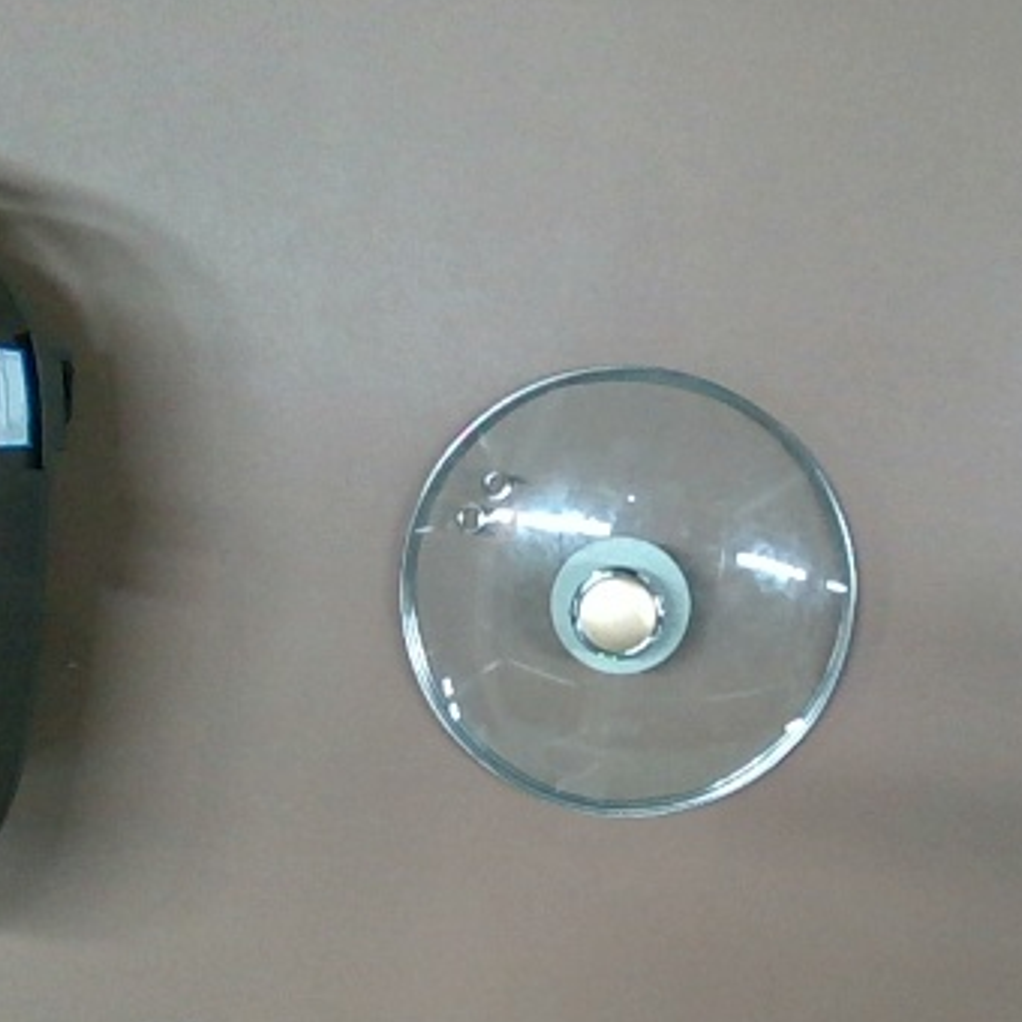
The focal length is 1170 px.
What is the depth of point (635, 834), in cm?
64.9
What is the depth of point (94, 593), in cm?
63.2
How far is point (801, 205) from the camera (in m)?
0.580
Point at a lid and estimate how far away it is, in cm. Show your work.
Position in the image: (632, 593)
Opposite edges: (401, 590), (855, 590)
Size in pixels = 855 - 401 = 454 px
Real size ~ 24.1 cm
Distance = focal length * real size / size in pixels = 1170 * 24.1 / 454 = 62.1 cm
